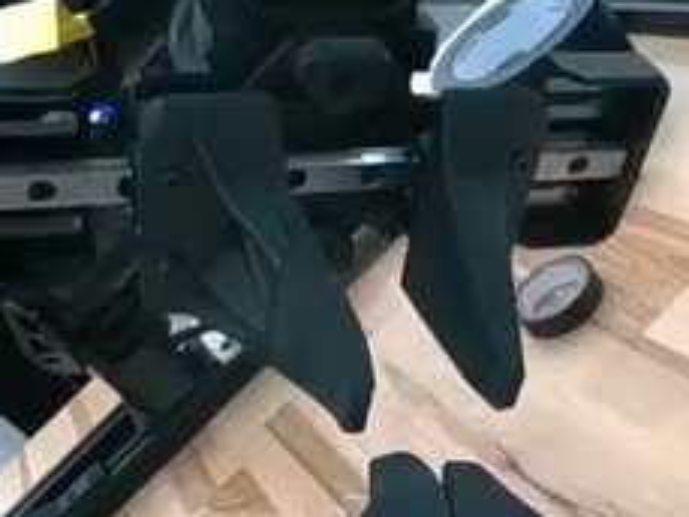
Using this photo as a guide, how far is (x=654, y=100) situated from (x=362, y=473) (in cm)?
27.1

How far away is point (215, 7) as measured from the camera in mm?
238

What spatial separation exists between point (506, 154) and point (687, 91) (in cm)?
35.3

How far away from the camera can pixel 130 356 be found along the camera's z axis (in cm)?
58.6

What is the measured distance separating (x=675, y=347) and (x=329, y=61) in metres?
0.241

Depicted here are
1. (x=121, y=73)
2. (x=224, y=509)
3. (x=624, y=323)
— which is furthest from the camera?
(x=224, y=509)

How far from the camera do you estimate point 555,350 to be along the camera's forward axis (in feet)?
1.498

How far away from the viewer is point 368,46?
24.2 centimetres

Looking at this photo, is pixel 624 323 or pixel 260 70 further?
pixel 624 323

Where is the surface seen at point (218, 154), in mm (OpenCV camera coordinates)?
(-27, -22, 214)

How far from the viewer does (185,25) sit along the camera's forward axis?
262 millimetres

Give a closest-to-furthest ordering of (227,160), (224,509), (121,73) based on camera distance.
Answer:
(227,160)
(121,73)
(224,509)

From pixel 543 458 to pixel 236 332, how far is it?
22.6 centimetres

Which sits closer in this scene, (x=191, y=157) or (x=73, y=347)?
(x=191, y=157)

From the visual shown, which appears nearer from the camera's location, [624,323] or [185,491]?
[624,323]

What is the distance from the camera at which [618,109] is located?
0.263 meters

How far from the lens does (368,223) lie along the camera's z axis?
0.879 feet

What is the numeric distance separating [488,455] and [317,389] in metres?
0.254

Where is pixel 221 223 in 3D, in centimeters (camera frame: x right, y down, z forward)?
(-2.8, -0.7, 22.5)

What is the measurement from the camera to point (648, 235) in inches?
18.74

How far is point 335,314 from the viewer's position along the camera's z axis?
198mm

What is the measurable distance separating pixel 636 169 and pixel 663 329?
169 millimetres

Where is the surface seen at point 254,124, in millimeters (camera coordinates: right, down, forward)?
(-20, -29, 217)
